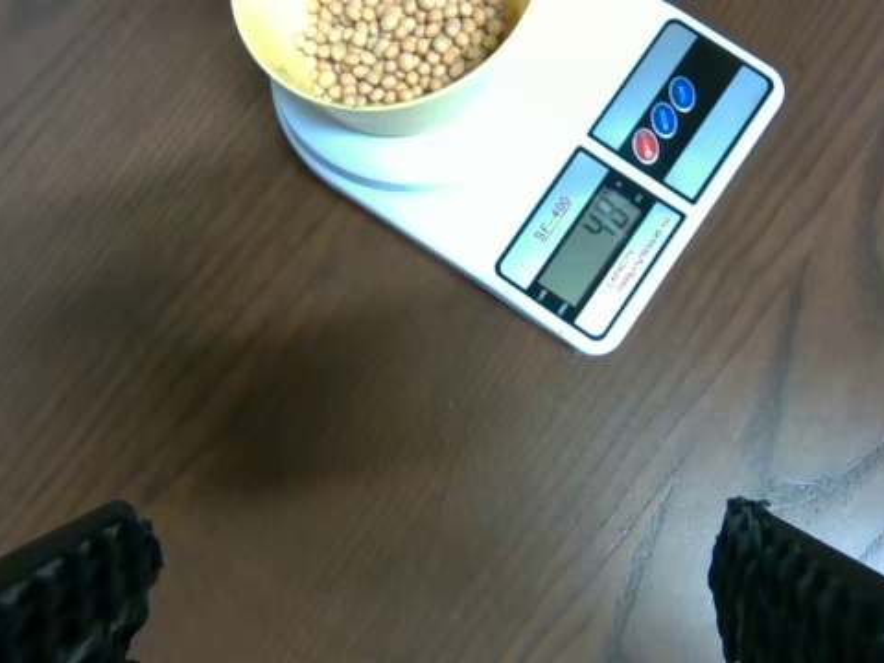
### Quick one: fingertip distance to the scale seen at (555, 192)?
195 millimeters

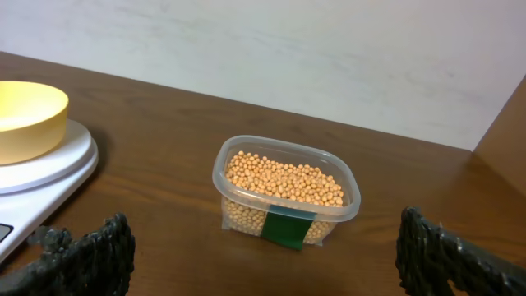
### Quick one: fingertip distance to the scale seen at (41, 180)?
277 millimeters

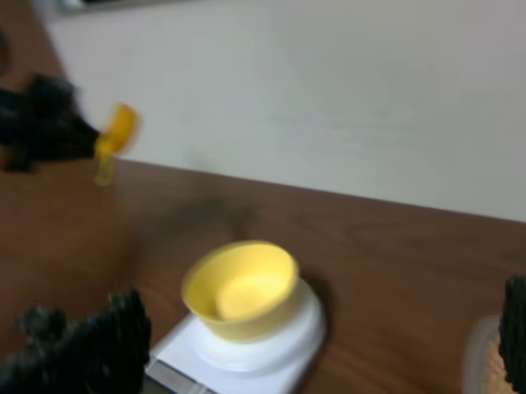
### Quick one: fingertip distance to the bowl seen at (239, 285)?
348 millimeters

